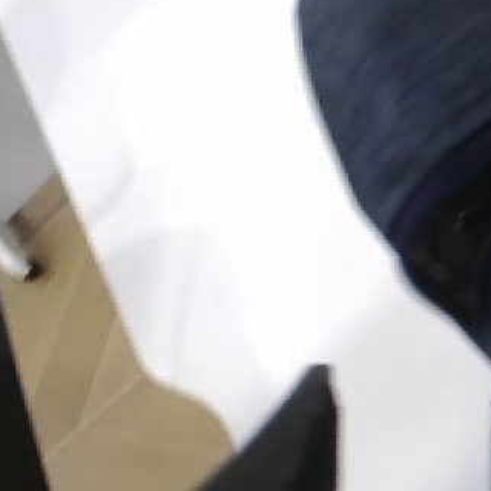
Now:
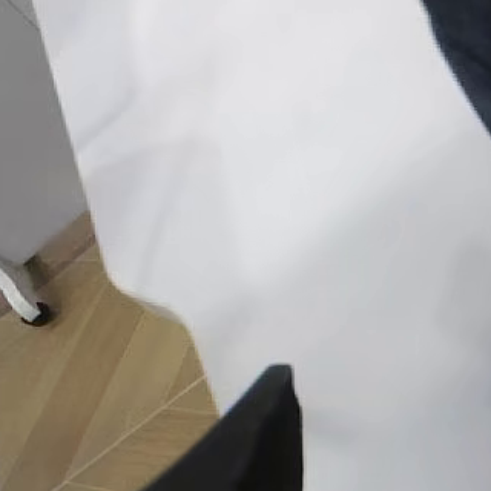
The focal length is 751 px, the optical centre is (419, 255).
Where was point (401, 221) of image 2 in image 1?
[401, 332]
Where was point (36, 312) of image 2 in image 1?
[27, 269]
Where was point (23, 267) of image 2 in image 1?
[9, 224]
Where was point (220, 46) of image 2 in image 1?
[210, 119]
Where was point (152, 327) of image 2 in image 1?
hidden
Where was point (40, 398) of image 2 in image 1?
[44, 352]
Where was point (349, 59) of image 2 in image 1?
hidden
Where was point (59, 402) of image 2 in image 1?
[63, 356]
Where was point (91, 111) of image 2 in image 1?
[93, 181]
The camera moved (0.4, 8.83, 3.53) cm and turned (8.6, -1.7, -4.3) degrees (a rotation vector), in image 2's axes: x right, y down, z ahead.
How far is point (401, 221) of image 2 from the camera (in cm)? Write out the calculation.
Same point in image 1: (401, 332)
Lens distortion: small
Without the rotation = (401, 332) rotated by (-8.6, 1.7, 4.3) degrees = (413, 448)
Disparity in y = 448 - 221 = 227 px
Pixels from centre = 448 - 255 = 193 px
Depth = (focal length * move down - pixels from centre * move ahead) / disparity = (751 * 8.83 - 193 * 3.53) / 227 = (6631.33 - 681.29) / 227 = 5950.04 / 227 = 26.2 cm
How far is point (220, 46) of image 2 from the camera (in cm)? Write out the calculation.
Same point in image 1: (210, 119)
Lens distortion: small
Without the rotation = (210, 119) rotated by (-8.6, 1.7, 4.3) degrees = (243, 220)
Disparity in y = 220 - 46 = 174 px
Pixels from centre = 220 - 255 = -35 px
Depth = (focal length * move down - pixels from centre * move ahead) / disparity = (751 * 8.83 - (-35) * 3.53) / 174 = (6631.33 - (-123.55)) / 174 = 6754.88 / 174 = 38.8 cm
